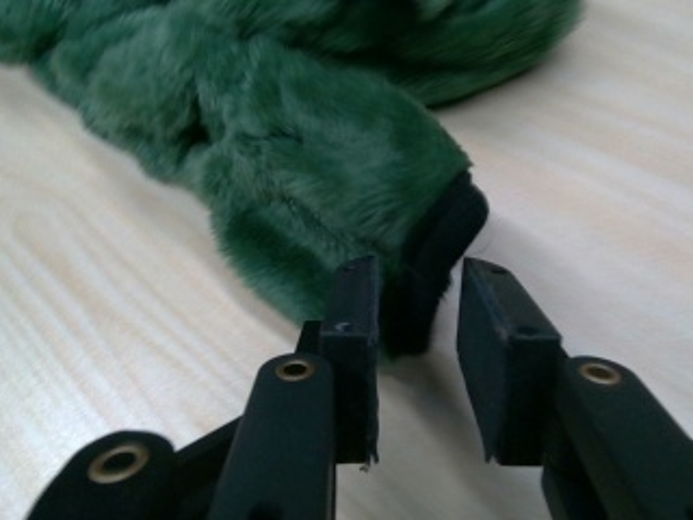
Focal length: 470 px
What's the distance to pixel (299, 343) from the camera position in inches? Leave out the unit.
3
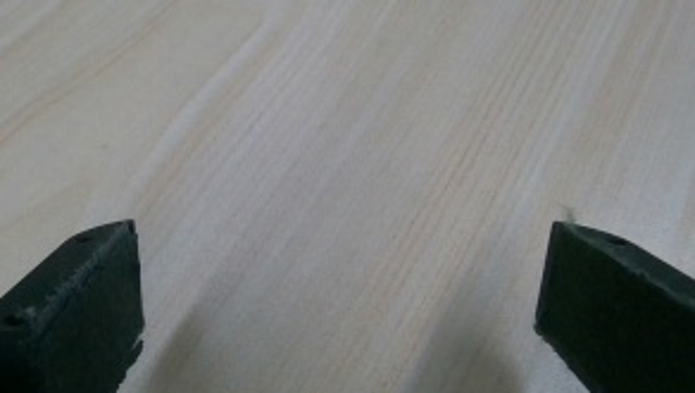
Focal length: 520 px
What's the distance to pixel (293, 289) from the camera position in inches? Leave out the unit.
5
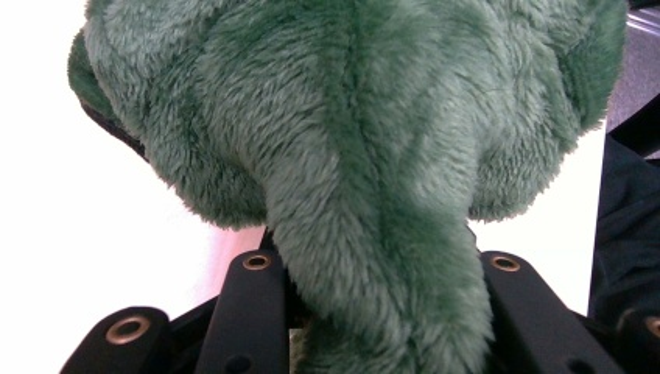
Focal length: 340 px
What's the distance to pixel (148, 198) from the camera position in inches? Leave out the unit.
8
